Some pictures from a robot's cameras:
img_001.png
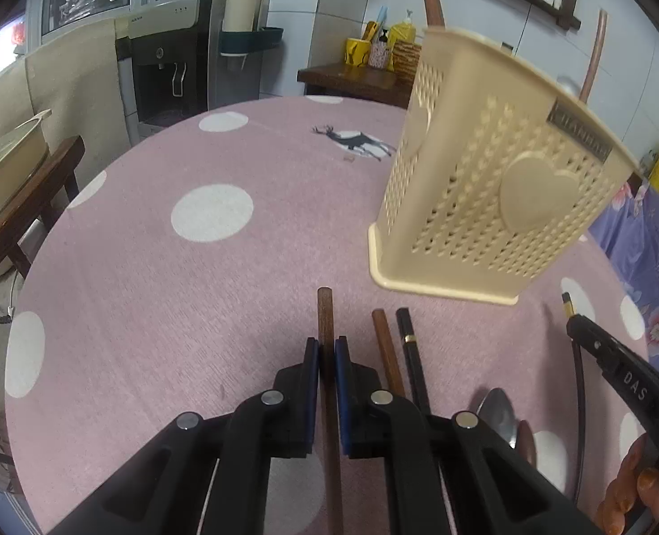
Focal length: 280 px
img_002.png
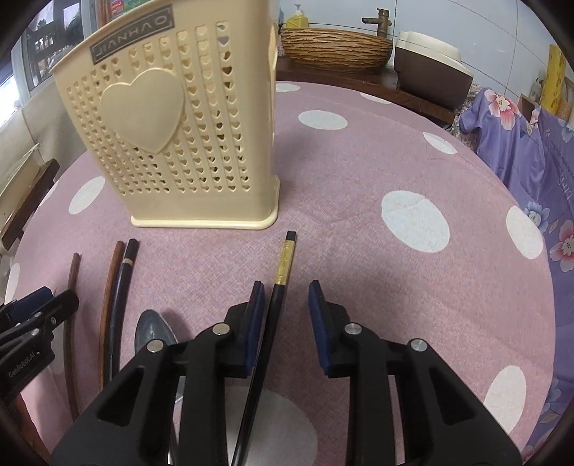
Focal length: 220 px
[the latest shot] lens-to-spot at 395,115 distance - 30.8 centimetres
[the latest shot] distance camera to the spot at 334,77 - 48.8 centimetres
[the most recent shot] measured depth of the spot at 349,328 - 7.5 centimetres
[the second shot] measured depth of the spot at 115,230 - 16.2 centimetres
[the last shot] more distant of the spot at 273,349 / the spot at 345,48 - The spot at 345,48
